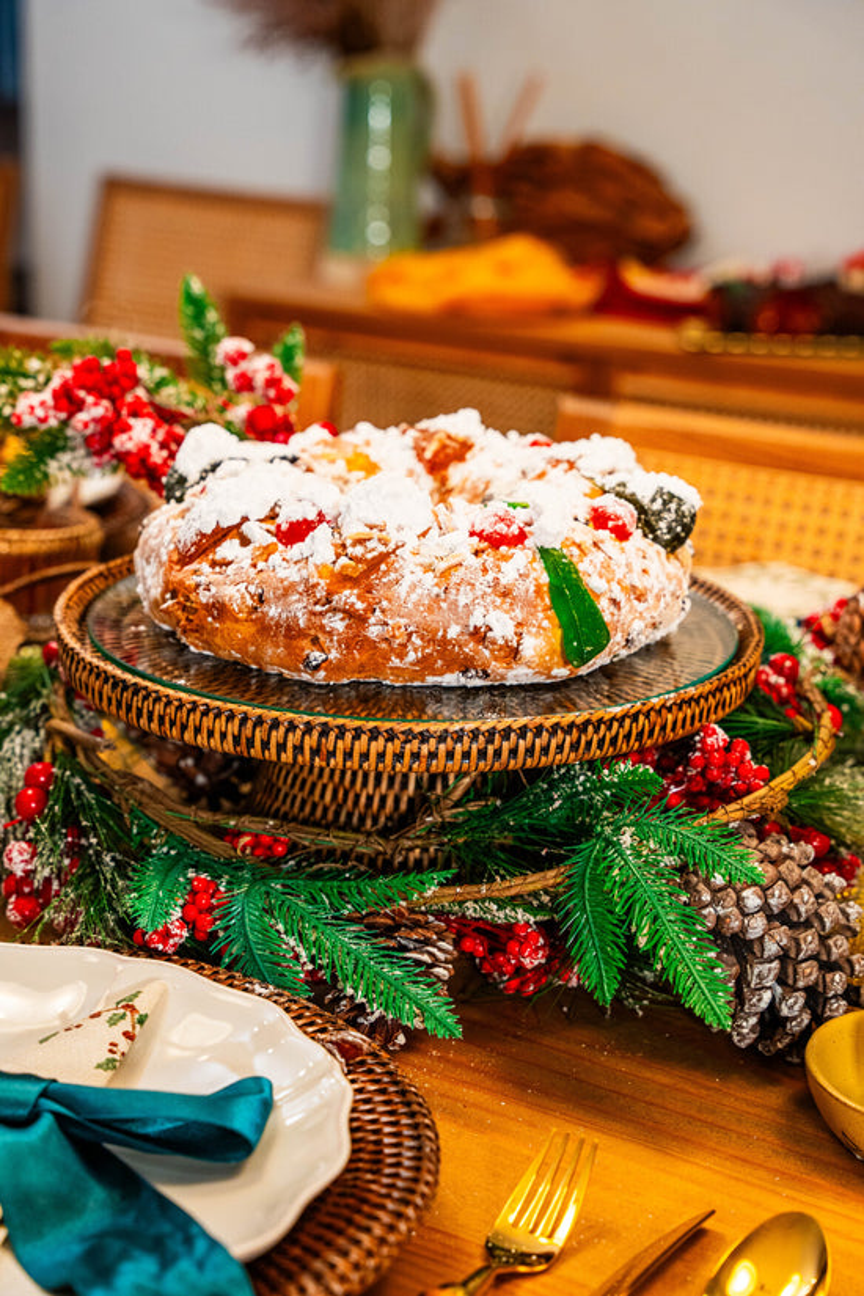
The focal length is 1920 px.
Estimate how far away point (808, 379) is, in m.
1.973
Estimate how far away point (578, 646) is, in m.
0.866
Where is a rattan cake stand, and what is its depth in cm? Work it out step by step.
Location: (395, 721)
Endpoints: (68, 677), (728, 709)
Size in the image = √((728 - 68)² + (709 - 677)²) = 661 px
True size ≈ 29.4 cm
Distance = focal length × true size / size in the image = 1920 × 29.4 / 661 = 85.4 cm
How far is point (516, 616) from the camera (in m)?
0.859
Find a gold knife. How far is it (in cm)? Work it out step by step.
Location: (651, 1259)
Endpoints: (591, 1295), (712, 1210)
Size in the image = √((712 - 591)² + (1295 - 1210)²) = 148 px
True size ≈ 5.5 cm
Distance = focal length × true size / size in the image = 1920 × 5.5 / 148 = 71.4 cm
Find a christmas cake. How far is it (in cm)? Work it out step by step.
Location: (418, 552)
Endpoints: (140, 552), (687, 556)
Size in the image = √((687 - 140)² + (556 - 552)²) = 547 px
True size ≈ 25.2 cm
Distance = focal length × true size / size in the image = 1920 × 25.2 / 547 = 88.5 cm
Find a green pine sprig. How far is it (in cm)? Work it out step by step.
Location: (296, 922)
Endpoints: (139, 863), (450, 1004)
Size in the image = √((450 - 139)² + (1004 - 863)²) = 341 px
True size ≈ 15.1 cm
Distance = focal length × true size / size in the image = 1920 × 15.1 / 341 = 85.0 cm
